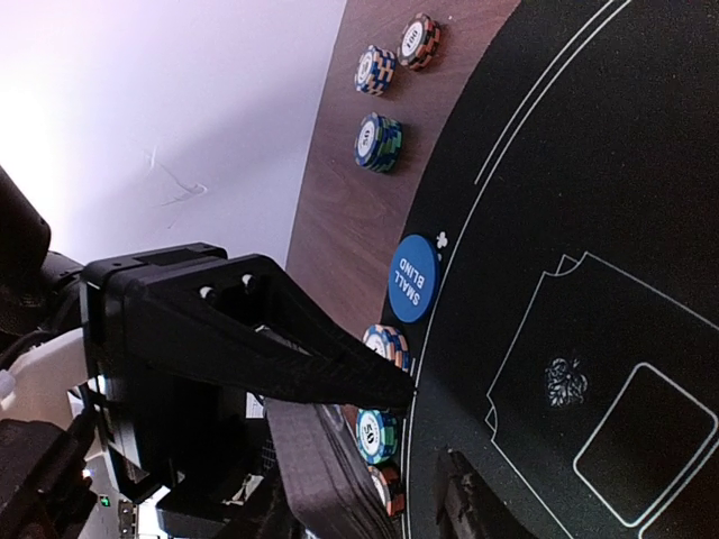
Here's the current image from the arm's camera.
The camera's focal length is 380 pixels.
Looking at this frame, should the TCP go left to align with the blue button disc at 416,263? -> nope
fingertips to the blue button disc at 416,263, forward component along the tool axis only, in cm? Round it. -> Still 13 centimeters.
